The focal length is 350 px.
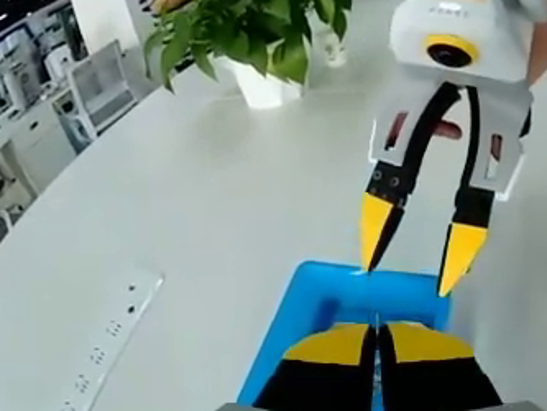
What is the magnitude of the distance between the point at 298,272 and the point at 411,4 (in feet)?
0.680

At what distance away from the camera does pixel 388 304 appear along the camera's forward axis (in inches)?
10.46

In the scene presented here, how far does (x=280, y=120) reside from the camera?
599 mm

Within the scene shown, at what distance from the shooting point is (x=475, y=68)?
0.140m

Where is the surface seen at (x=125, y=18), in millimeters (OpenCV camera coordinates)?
(-1364, -1464, 2460)

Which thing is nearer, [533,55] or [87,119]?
[533,55]

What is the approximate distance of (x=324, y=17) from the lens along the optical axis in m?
0.502

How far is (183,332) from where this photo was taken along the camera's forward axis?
0.333m

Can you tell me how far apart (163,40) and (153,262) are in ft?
1.160

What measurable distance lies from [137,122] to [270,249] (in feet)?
2.189

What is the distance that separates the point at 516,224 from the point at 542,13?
23.8cm

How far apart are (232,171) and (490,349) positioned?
0.413 m

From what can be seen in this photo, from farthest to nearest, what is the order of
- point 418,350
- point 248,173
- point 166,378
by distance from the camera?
1. point 248,173
2. point 166,378
3. point 418,350

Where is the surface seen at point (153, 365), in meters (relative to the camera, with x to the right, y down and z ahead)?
(-0.131, 0.160, 0.314)

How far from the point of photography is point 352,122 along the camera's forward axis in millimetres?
520

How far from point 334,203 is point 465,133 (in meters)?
0.207

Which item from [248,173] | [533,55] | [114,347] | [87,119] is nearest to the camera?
[533,55]

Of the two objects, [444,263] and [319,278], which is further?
[319,278]

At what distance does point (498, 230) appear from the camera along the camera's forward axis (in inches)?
11.19

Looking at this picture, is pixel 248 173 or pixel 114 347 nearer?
pixel 114 347

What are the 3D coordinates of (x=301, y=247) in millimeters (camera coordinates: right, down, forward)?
(29, 44, 367)

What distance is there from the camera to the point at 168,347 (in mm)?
325

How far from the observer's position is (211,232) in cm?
43.4
